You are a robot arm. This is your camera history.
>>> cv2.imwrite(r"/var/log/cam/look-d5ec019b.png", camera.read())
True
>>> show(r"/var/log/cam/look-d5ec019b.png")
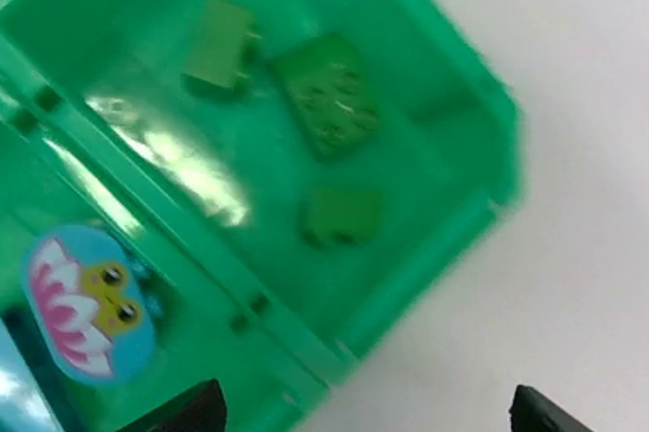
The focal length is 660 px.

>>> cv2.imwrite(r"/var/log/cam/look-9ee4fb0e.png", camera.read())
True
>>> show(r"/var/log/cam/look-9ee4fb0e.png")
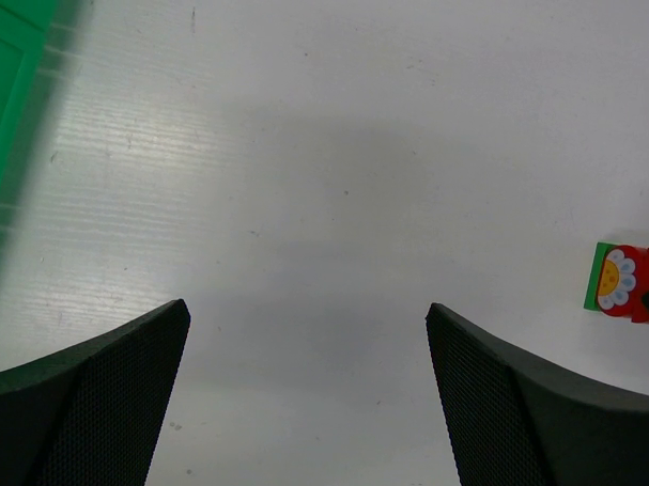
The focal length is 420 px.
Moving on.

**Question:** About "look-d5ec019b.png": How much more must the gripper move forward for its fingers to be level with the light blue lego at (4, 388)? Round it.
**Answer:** ~6 cm.

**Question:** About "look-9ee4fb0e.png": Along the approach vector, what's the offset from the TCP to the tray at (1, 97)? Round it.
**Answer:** ~14 cm.

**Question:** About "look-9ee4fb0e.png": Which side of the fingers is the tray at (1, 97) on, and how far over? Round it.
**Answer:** Left by 18 cm.

